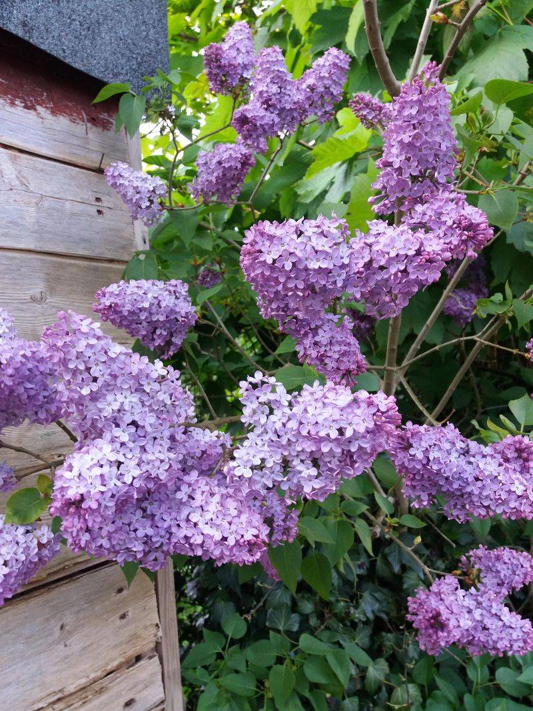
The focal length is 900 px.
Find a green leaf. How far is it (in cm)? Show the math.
Location: (338, 150)
Edges: (306, 172), (371, 131)
Span in pixels = sqrt((371 - 306)**2 + (172 - 131)**2) = 77 px
Real span ~ 11.0 cm
Distance from the camera = focal length * real span / span in pixels = 900 * 11.0 / 77 = 128.6 cm
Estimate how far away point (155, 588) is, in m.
1.224
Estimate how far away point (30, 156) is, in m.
1.099
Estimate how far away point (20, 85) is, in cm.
108.5
